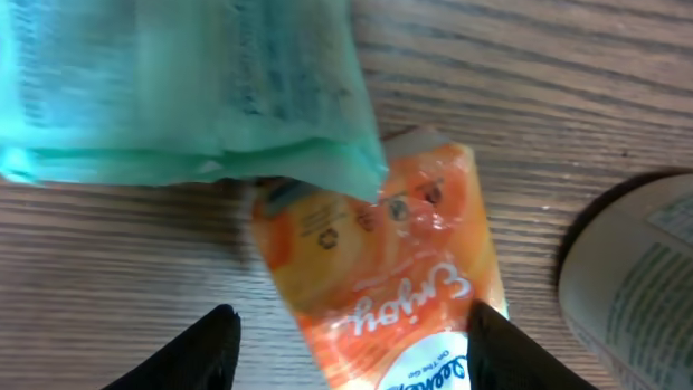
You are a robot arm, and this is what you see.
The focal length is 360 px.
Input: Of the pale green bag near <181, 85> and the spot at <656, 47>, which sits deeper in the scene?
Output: Of the pale green bag near <181, 85> and the spot at <656, 47>, the one with the larger depth is the spot at <656, 47>.
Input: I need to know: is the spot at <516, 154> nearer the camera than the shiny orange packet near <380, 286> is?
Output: No.
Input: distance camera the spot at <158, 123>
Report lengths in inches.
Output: The spot at <158, 123> lies at roughly 2.6 in from the camera.
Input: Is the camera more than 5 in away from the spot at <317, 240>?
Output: No.
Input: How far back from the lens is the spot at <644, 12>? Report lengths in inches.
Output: The picture puts the spot at <644, 12> at a depth of 3.5 in.
